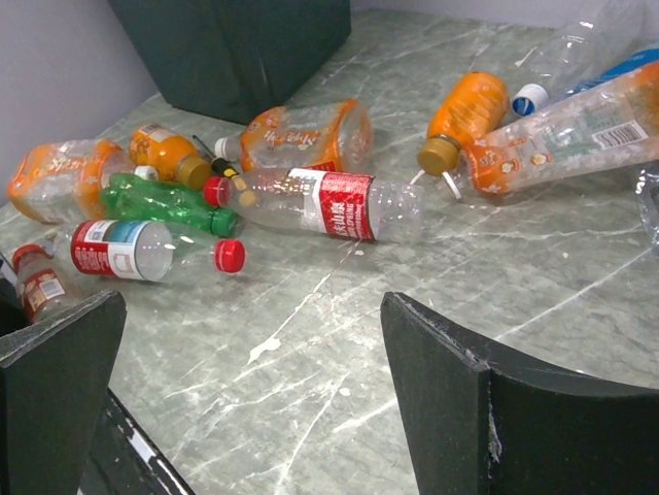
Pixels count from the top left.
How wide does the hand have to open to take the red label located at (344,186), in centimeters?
4.3 cm.
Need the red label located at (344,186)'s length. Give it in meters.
0.061 m.
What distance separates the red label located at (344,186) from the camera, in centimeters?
41.0 cm.
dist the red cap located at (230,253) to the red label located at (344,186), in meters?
0.124 m.
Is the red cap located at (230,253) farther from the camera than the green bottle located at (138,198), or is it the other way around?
The green bottle.
